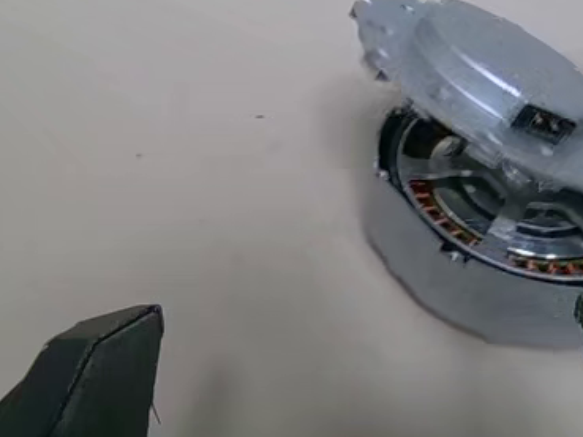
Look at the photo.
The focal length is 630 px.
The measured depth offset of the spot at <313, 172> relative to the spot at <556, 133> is 5 centimetres.
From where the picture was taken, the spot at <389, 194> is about 17 centimetres away.
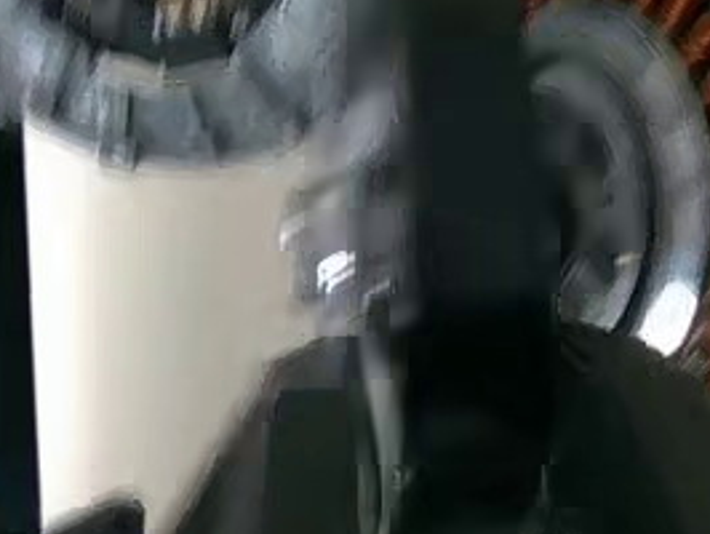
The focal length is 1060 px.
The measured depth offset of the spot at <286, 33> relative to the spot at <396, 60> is 8 centimetres.
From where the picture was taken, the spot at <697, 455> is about 8 centimetres away.
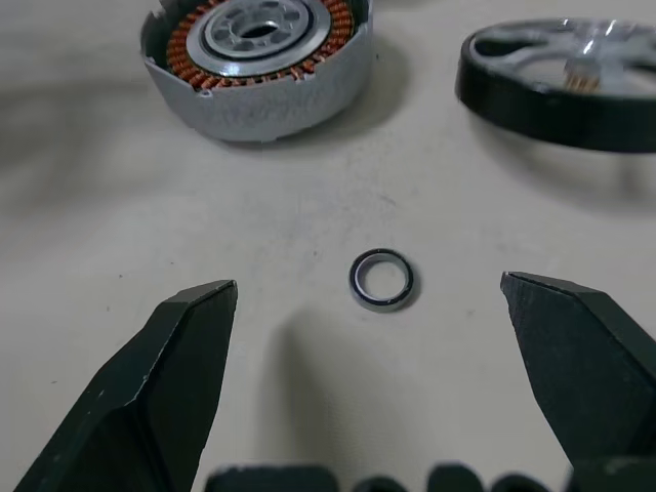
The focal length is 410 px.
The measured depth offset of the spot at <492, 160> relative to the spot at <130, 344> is 8 centimetres.
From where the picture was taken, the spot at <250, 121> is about 15 centimetres away.
